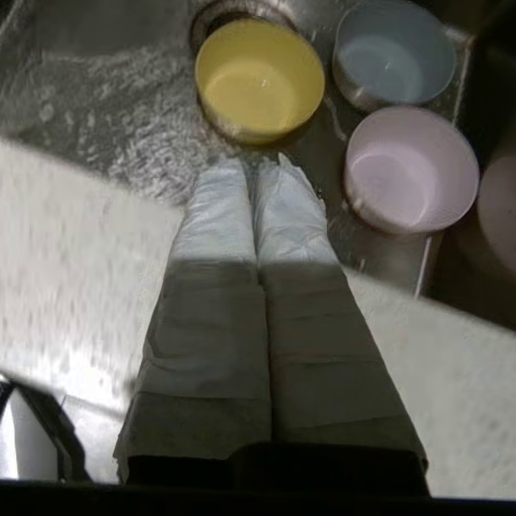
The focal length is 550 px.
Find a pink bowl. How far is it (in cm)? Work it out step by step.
Position in the image: (411, 169)
Edge pixels: (344, 170), (479, 170)
Size in the image = 479 - 344 = 135 px
Actual size: about 10.4 cm
Distance = focal length * actual size / size in the image = 550 * 10.4 / 135 = 42.4 cm
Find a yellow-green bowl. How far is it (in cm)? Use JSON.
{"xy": [260, 79], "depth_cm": 49.4}
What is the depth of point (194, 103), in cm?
51.1
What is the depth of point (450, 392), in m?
0.235
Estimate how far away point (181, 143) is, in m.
0.494
